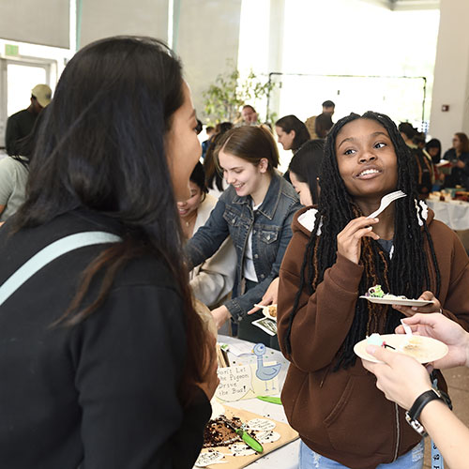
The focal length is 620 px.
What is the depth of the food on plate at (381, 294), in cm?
149.4
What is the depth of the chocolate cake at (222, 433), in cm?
164.6
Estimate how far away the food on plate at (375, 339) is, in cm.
131.3
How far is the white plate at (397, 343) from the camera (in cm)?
129.2
